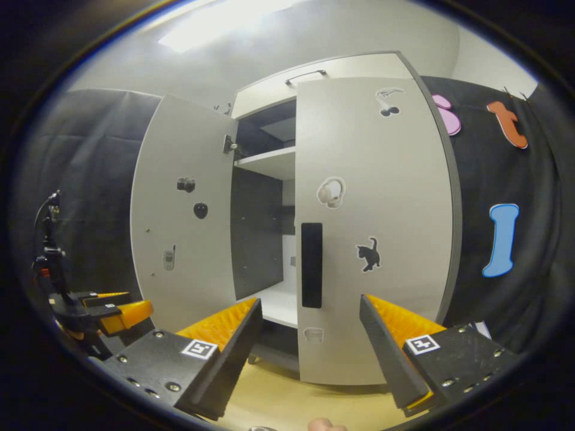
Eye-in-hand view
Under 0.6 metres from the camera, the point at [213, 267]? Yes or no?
yes
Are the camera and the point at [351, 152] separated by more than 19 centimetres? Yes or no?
yes
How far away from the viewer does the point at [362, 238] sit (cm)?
25.2 centimetres
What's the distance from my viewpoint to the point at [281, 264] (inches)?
29.1 inches
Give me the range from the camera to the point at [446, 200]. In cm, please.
20.4 centimetres
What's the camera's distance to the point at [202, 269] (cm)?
42.8 centimetres
